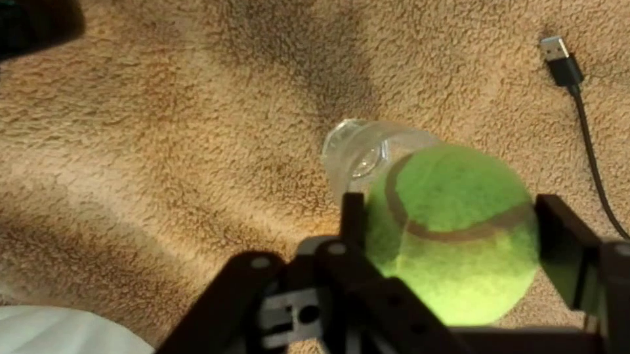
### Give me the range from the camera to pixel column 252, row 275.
11.1cm

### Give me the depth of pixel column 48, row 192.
21.5cm

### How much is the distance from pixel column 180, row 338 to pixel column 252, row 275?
2.2cm

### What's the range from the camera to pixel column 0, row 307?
20.2cm

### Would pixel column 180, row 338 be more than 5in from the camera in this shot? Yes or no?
No

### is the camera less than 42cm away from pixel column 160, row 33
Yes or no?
Yes

